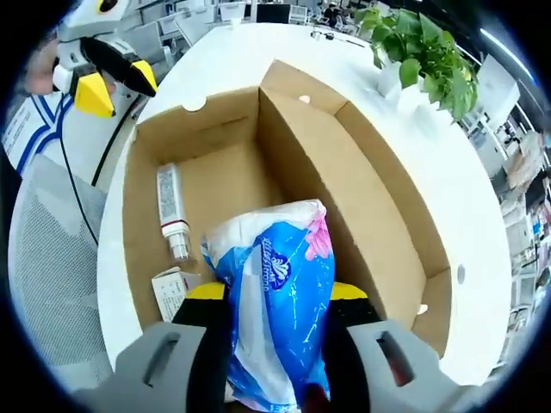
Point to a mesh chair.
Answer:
(43, 275)

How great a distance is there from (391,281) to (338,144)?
0.506 ft

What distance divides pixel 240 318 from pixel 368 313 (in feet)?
0.19

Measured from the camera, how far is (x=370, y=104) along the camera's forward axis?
343 mm

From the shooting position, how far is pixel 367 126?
22.5cm

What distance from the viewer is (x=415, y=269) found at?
0.15m

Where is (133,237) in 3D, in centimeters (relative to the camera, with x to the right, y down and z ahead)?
(-11.5, 2.7, 11.1)

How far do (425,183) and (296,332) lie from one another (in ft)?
1.14

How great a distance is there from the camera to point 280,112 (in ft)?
0.51

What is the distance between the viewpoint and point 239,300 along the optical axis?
0.244 feet

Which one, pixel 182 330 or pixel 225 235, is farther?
pixel 225 235

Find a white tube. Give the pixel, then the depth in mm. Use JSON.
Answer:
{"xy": [172, 215], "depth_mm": 167}

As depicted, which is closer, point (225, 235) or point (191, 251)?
point (225, 235)

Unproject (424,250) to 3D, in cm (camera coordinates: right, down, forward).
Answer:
(19.2, 6.1, 17.1)

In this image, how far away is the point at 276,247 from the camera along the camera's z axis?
0.09m

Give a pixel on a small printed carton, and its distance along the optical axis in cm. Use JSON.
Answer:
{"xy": [170, 292], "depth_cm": 10.6}

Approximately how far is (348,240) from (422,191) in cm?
25.4

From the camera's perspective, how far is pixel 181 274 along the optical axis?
0.12 metres

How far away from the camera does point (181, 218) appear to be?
0.557ft

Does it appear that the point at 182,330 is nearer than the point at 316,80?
Yes
